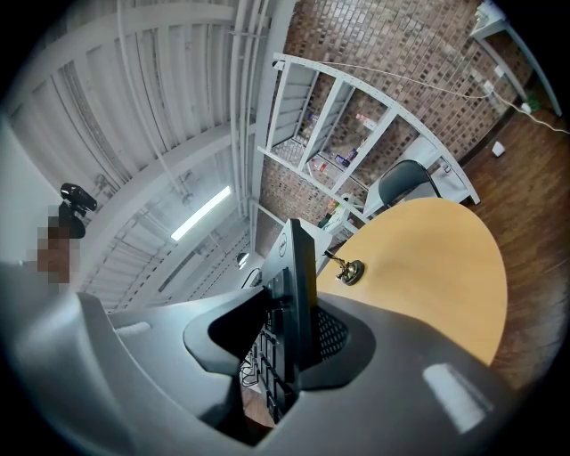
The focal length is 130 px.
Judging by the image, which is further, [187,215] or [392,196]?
[187,215]

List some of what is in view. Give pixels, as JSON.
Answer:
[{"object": "keyboard", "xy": [298, 266]}]

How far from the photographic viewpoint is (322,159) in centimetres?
174.7

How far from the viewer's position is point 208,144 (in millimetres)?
1479

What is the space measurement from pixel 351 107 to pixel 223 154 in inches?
86.15

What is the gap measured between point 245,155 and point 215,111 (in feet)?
2.906

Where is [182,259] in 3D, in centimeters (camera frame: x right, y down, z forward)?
(-219.3, 75.0, 242.8)

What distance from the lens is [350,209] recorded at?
1.336m

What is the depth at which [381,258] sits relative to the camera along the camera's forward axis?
18.31 inches

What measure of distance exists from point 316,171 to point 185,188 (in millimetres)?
2201

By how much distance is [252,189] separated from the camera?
337.5 cm

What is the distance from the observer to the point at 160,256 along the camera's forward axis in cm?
219.7

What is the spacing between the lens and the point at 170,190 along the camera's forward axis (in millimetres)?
1682

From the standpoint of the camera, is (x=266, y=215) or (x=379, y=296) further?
(x=266, y=215)

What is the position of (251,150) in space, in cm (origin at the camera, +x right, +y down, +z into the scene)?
(-64.8, -146.2, 240.6)

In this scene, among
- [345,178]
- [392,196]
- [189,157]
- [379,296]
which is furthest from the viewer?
[189,157]

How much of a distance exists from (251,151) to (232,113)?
3.503 feet

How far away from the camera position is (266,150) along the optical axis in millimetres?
1397
